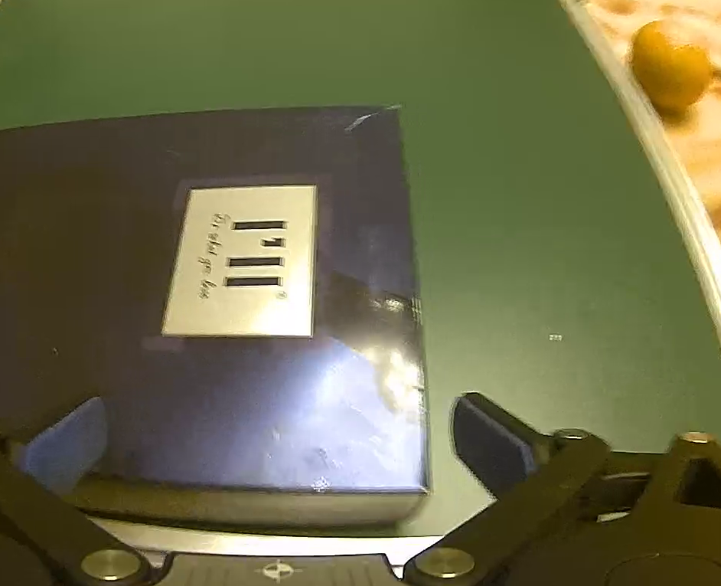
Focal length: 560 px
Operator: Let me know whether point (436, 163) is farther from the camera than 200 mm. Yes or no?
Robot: yes
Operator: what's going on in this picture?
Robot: a gripper's two fingers are over a shiny dark box with a pale label, sitting on a green surface, with a round orange fruit off to the side.
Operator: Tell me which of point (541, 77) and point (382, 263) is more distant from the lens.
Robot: point (541, 77)
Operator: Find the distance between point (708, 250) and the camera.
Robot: about 281 mm
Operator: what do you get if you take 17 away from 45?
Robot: 45 minus 17 is 28.
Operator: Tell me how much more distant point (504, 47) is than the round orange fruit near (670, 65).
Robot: about 51 mm
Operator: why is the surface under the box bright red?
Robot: it's not red, it's green
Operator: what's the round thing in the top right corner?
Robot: it looks like an orange or a similar citrus fruit.
